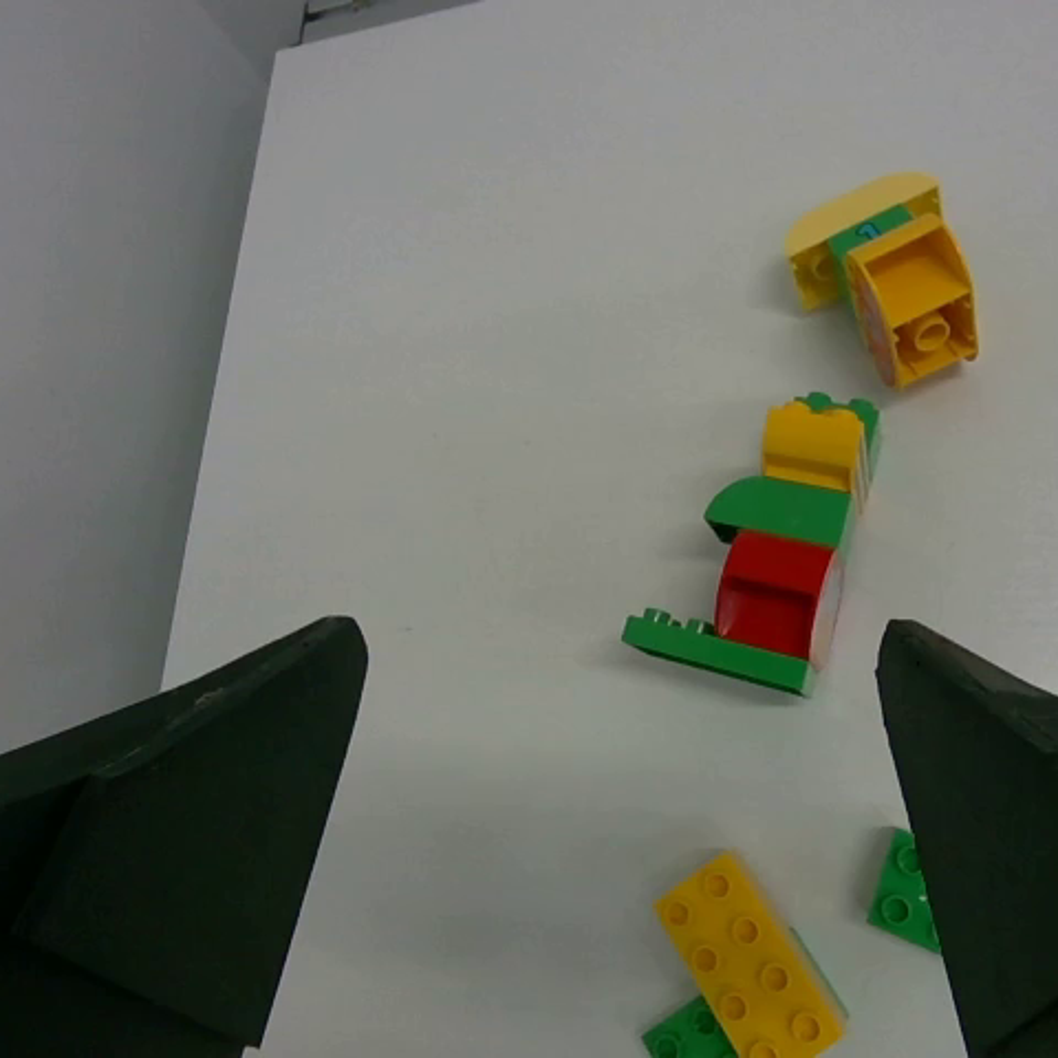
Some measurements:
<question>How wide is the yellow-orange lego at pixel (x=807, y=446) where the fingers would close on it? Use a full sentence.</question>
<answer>In reality, the yellow-orange lego at pixel (x=807, y=446) is 3.4 centimeters wide.</answer>
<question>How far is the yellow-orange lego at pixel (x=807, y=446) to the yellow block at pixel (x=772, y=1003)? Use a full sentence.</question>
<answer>The real-world distance between the yellow-orange lego at pixel (x=807, y=446) and the yellow block at pixel (x=772, y=1003) is approximately 17.6 centimeters.</answer>
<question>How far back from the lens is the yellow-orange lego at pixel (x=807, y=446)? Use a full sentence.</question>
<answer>Looking through the camera, the yellow-orange lego at pixel (x=807, y=446) is about 28.2 centimeters away.</answer>
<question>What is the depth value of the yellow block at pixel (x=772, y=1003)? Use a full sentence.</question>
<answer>The depth of the yellow block at pixel (x=772, y=1003) is 26.6 centimeters.</answer>
